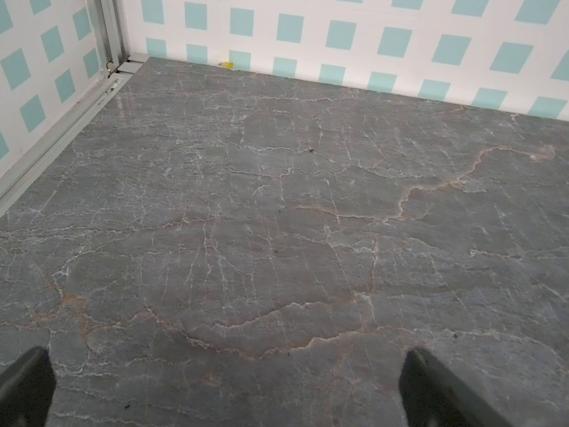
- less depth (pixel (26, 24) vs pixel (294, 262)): Pixel (294, 262)
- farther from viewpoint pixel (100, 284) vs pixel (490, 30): Pixel (490, 30)
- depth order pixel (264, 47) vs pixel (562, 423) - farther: Pixel (264, 47)
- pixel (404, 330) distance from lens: 229 mm
